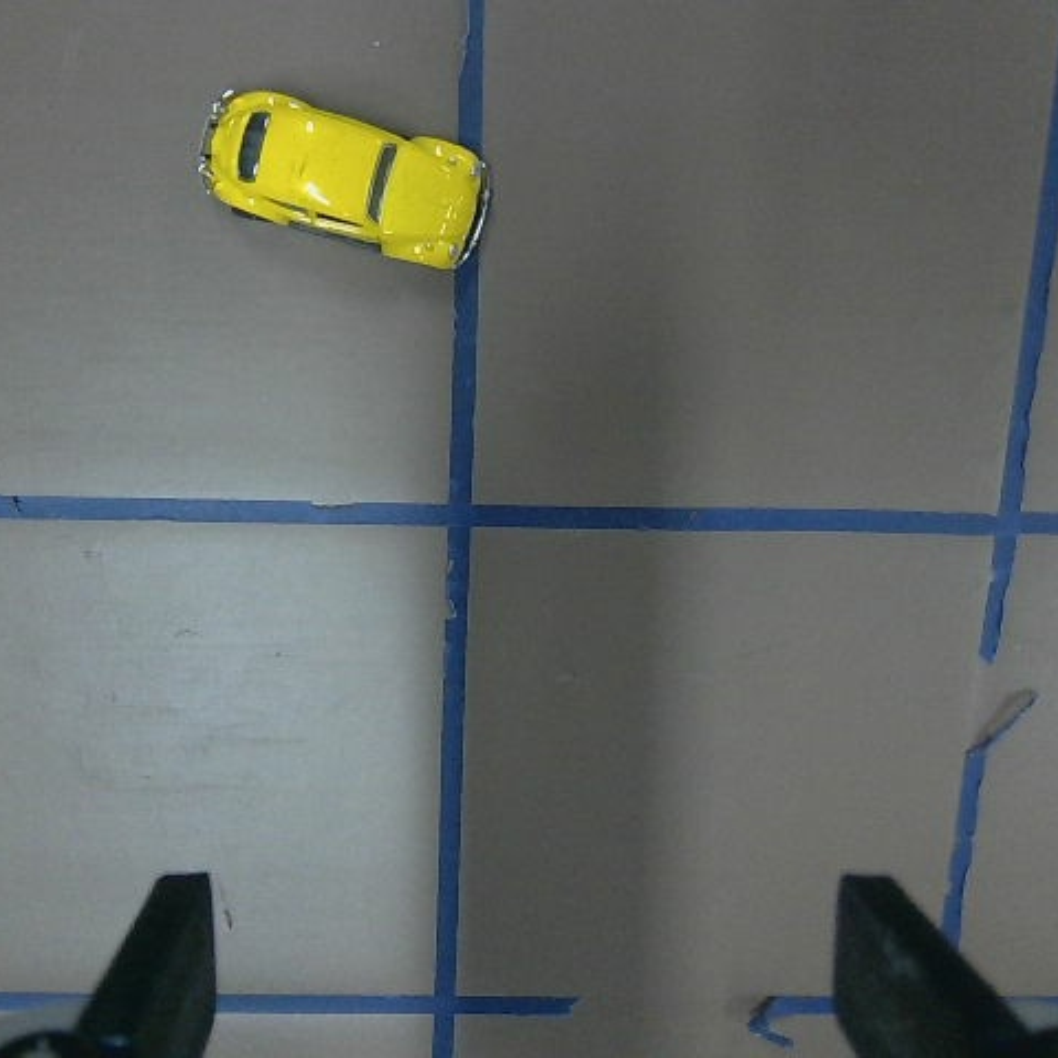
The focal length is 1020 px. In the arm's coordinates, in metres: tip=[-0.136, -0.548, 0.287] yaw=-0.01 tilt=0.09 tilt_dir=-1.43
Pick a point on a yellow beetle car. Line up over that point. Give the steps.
Yellow beetle car: pixel (292, 164)
Spot straight below the gripper: (457, 537)
Gap right in the picture ≈ -0.064 m
Gap up in the picture ≈ 0.153 m
Picture right, in the arm's axes = (cos(yaw), sin(yaw)) = (cos(-0.01), sin(-0.01)) = (1.000, -0.010)
Picture up, in the arm's axes = (-sin(yaw), cos(yaw)) = (0.010, 1.000)
Move = gap right · picture right + gap up · picture up = -0.064 · (1.000, -0.010) + 0.153 · (0.010, 1.000) = (-0.062, 0.154) m
Goal = tip + move = (-0.136, -0.548) + (-0.062, 0.154) = (-0.198, -0.394) m
Distance to move = √((-0.062)² + 0.154²) = 0.166 m
Lined up already (within 0.02 m)? 0.166 ≥ 0.02, so no
